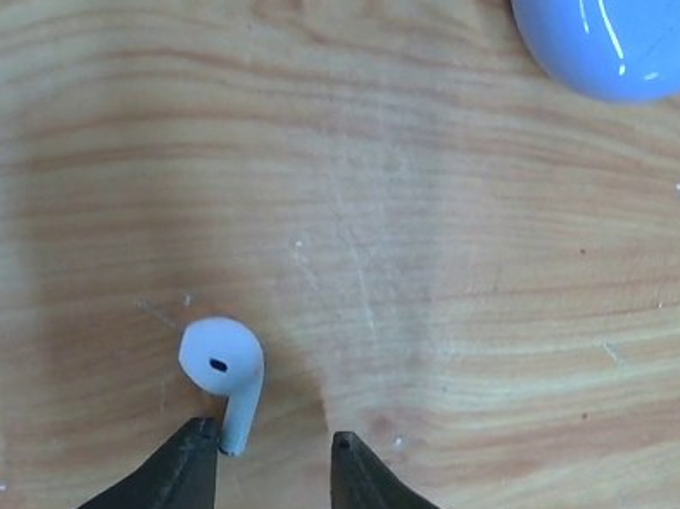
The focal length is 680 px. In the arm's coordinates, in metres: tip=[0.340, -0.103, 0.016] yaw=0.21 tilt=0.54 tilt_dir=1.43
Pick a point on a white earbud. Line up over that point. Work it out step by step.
White earbud: pixel (220, 349)
Spot straight below the gripper: (263, 426)
Error right in the picture: about -0.010 m
Error up in the picture: about 0.021 m
Picture right, in the arm's axes = (cos(yaw), sin(yaw)) = (cos(0.21), sin(0.21)) = (0.978, 0.208)
Picture up, in the arm's axes = (-sin(yaw), cos(yaw)) = (-0.208, 0.978)
Move = error right * picture right + error up * picture up = -0.010 * (0.978, 0.208) + 0.021 * (-0.208, 0.978) = (-0.014, 0.018) m
Goal = tip + move = (0.340, -0.103) + (-0.014, 0.018) = (0.326, -0.085) m
Distance to move = sqrt((-0.014)^2 + 0.018^2) = 0.023 m
Lined up before moving (within 0.02 m)? 0.023 >= 0.02, so no
